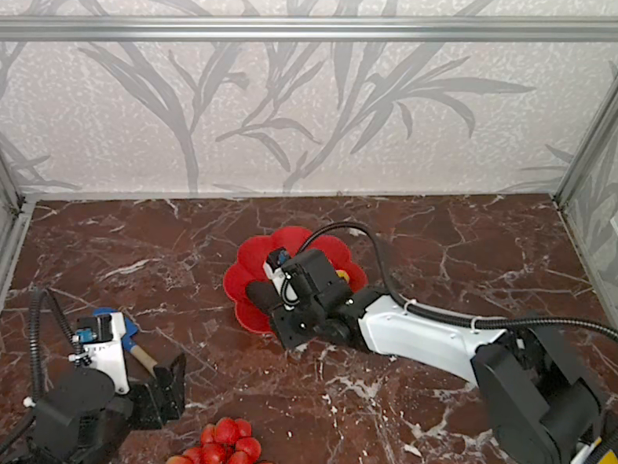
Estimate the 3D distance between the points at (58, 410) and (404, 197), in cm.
91.7
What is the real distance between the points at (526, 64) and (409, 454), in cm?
71.6
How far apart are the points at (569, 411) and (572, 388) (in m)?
0.023
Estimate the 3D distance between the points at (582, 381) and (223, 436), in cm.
49.6
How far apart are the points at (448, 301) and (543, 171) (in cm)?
40.5
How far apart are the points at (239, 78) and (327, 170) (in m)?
0.289
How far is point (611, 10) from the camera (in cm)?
96.3
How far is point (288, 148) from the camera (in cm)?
119.4
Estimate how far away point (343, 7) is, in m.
0.962
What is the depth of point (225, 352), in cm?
100.6
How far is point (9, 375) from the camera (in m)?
0.981
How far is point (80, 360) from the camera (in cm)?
61.3
